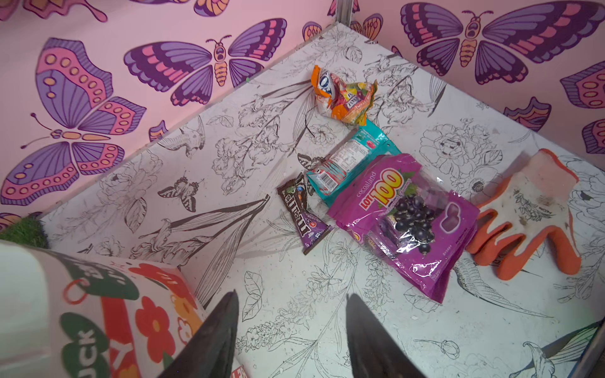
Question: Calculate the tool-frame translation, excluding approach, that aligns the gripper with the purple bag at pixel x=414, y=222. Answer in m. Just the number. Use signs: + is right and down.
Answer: [+0.165, +0.082]

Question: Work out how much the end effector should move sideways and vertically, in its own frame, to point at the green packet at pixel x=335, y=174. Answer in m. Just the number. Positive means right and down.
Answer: [+0.075, +0.064]

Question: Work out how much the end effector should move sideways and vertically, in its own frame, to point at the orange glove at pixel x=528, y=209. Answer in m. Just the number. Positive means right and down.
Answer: [+0.362, +0.089]

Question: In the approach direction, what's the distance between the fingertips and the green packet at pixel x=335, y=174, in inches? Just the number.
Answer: 10.9

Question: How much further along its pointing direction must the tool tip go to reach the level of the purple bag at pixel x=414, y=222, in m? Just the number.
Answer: 0.170

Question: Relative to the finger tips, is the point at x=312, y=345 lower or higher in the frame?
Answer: lower

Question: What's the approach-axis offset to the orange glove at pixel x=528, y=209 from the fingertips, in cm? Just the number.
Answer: 21.1

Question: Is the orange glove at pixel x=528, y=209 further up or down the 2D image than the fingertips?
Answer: up

